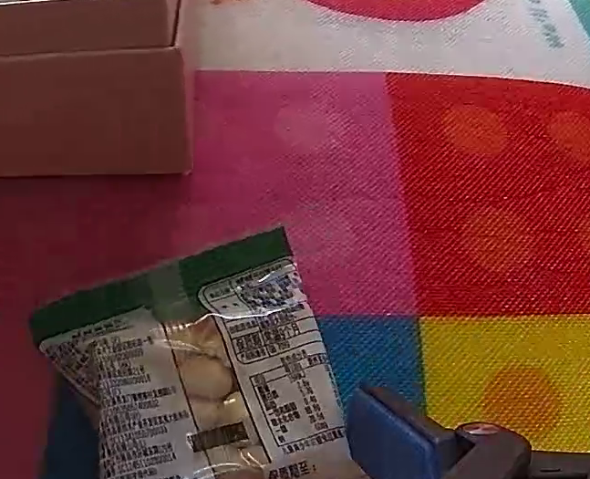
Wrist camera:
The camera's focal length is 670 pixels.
**What's the distance from my viewpoint to the spot at pixel column 278, row 140? Measure in cm.**
22.6

**How far does the spot at pixel column 23, row 57 lie from the point of view of this shot? Measure in cm.**
17.0

**From the camera, how far is the spot at pixel column 567, row 74? Measure in cm.**
26.0

**I'm wondering how far the spot at pixel column 439, row 370 is from the spot at pixel column 567, row 74. Measure in cm.**
14.6

**Compute the depth of the spot at pixel column 565, row 162 in camera coordinates. Measure in cm.**
23.2

